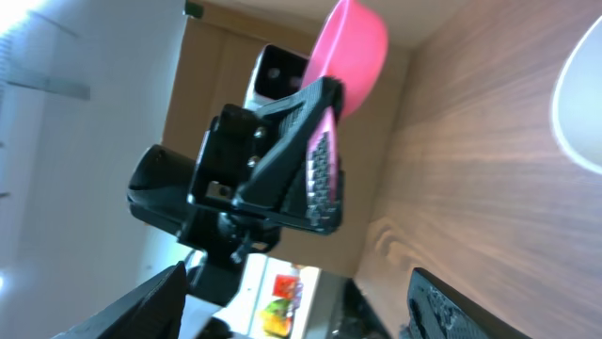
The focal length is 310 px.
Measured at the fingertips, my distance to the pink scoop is 12 centimetres.
